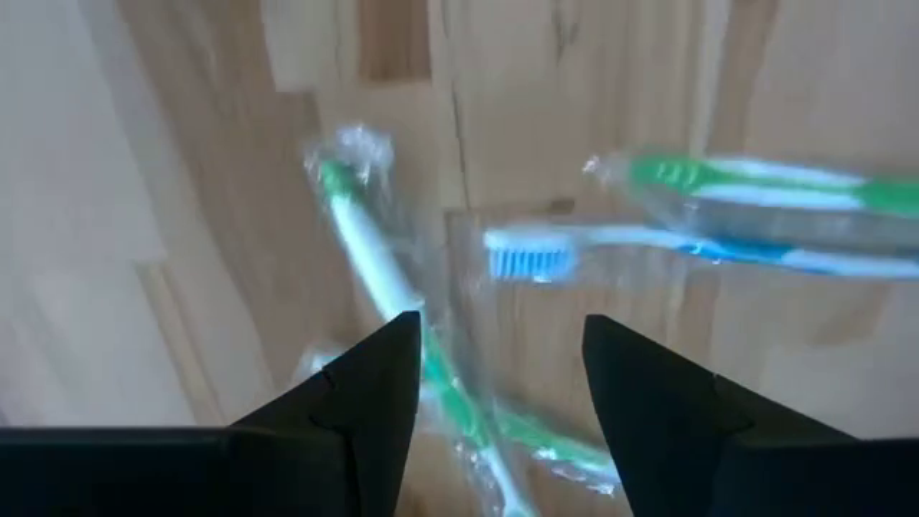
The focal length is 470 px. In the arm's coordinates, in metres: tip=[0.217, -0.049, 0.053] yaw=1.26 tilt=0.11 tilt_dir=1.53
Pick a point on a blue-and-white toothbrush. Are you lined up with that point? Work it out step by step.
Blue-and-white toothbrush: pixel (534, 250)
Where the gripper would land: (477, 271)
Offset right in the picture ≈ 0.020 m
Offset up in the picture ≈ 0.007 m
Picture right, in the arm's axes = (cos(yaw), sin(yaw)) = (cos(1.26), sin(1.26)) = (0.306, 0.952)
Picture up, in the arm's axes = (-sin(yaw), cos(yaw)) = (-0.952, 0.306)
Move = offset right * picture right + offset up * picture up = 0.020 * (0.306, 0.952) + 0.007 * (-0.952, 0.306) = (-0.001, 0.021) m
Target = tip + move = (0.217, -0.049) + (-0.001, 0.021) = (0.216, -0.028) m
Distance to move = sqrt((-0.001)^2 + 0.021^2) = 0.021 m
Lined up (within 0.02 m)? 0.021 >= 0.02, so no
